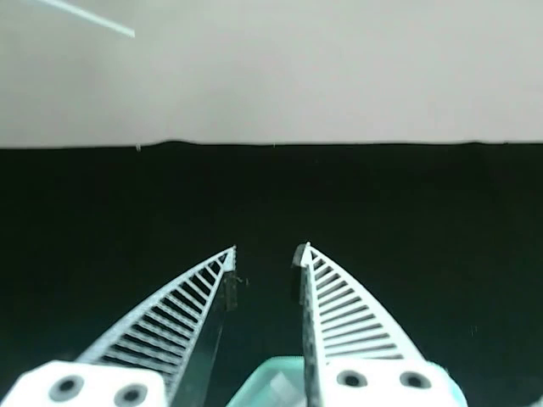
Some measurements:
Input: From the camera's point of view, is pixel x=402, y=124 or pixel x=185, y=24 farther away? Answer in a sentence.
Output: Pixel x=402, y=124 is further.
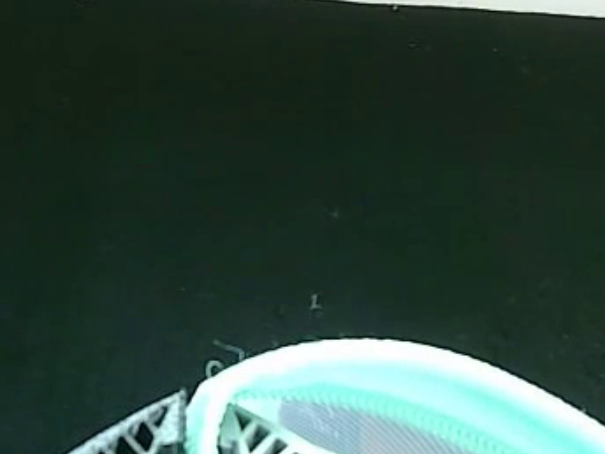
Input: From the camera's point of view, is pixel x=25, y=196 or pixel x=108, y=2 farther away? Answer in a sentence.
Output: Pixel x=108, y=2 is further.
